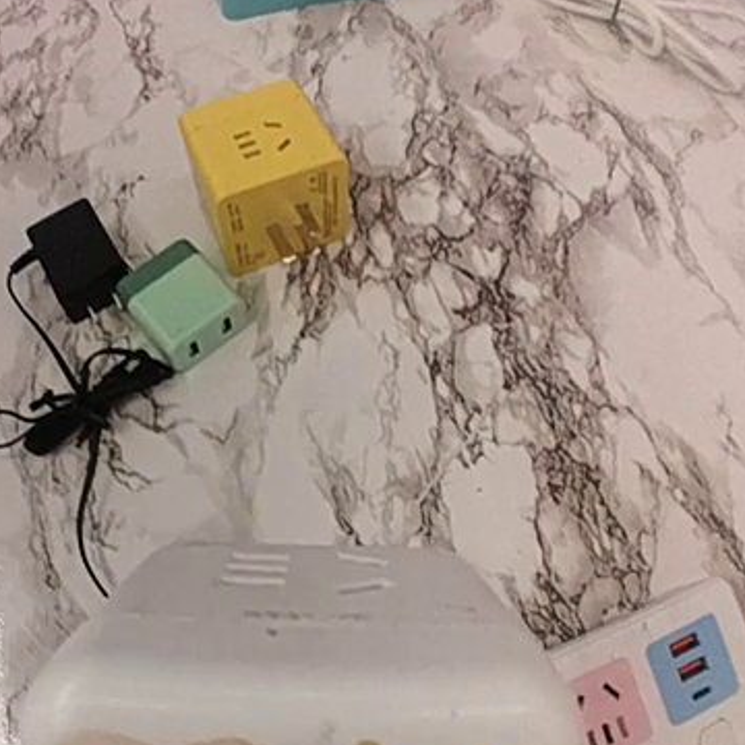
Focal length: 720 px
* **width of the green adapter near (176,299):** 4.0 cm
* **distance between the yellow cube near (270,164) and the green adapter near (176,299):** 7.0 cm
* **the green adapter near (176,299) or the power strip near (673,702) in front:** the power strip
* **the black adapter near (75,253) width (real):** 3.4 cm
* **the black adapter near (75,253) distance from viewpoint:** 31.7 cm
